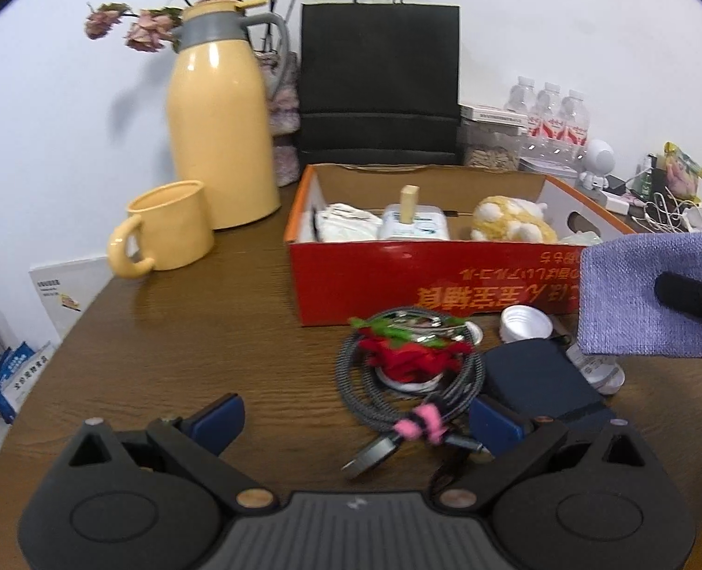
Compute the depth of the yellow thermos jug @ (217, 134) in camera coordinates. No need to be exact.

37 centimetres

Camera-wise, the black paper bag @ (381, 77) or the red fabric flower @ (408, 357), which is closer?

the red fabric flower

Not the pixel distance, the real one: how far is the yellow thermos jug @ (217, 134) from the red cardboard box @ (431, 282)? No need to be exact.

31 centimetres

